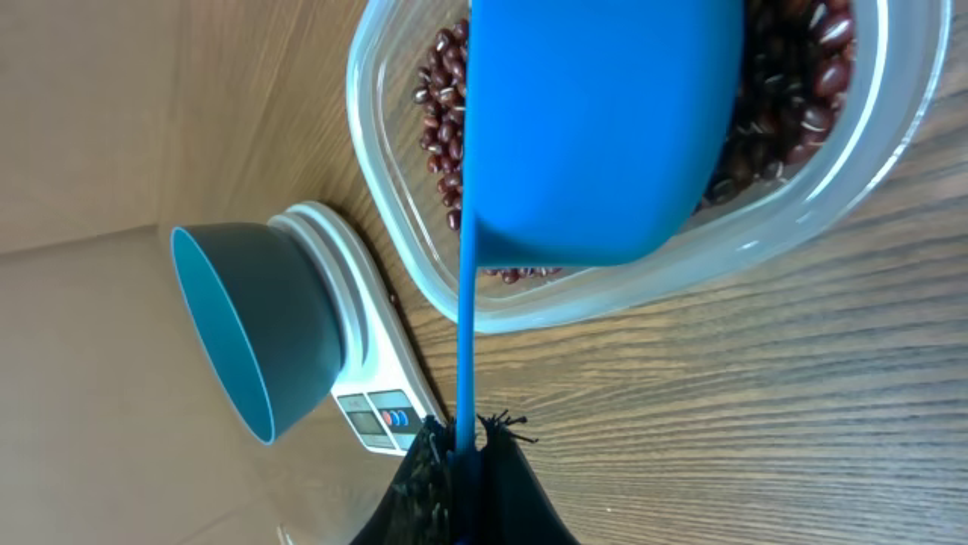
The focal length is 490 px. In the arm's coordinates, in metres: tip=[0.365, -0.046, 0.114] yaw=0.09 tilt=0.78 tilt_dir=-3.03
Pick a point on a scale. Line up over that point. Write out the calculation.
Scale: at (381, 391)
Going straight down, the gripper lands at: (729, 262)
Offset right in the image ≈ -0.217 m
Offset up in the image ≈ -0.174 m
Image right, in the arm's axes = (cos(yaw), sin(yaw)) = (cos(0.09), sin(0.09)) = (0.996, 0.090)
Image up, in the arm's axes = (-sin(yaw), cos(yaw)) = (-0.090, 0.996)
Move = offset right × image right + offset up × image up = -0.217 × (0.996, 0.090) + (-0.174) × (-0.090, 0.996) = (-0.200, -0.193) m
New position = tip + move = (0.365, -0.046) + (-0.200, -0.193) = (0.165, -0.239) m
Length of the move = √((-0.200)² + (-0.193)²) = 0.278 m
Lined up before the move (within 0.02 m)? 0.278 ≥ 0.02, so no
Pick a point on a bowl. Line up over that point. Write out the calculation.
Bowl: at (257, 300)
Going straight down, the gripper lands at: (729, 262)
Offset right in the image ≈ -0.229 m
Offset up in the image ≈ -0.073 m
Image right, in the arm's axes = (cos(yaw), sin(yaw)) = (cos(0.09), sin(0.09)) = (0.996, 0.090)
Image up, in the arm's axes = (-sin(yaw), cos(yaw)) = (-0.090, 0.996)
Move = offset right × image right + offset up × image up = -0.229 × (0.996, 0.090) + (-0.073) × (-0.090, 0.996) = (-0.222, -0.093) m
New position = tip + move = (0.365, -0.046) + (-0.222, -0.093) = (0.143, -0.139) m
Length of the move = √((-0.222)² + (-0.093)²) = 0.241 m
Lined up before the move (within 0.02 m)? 0.241 ≥ 0.02, so no
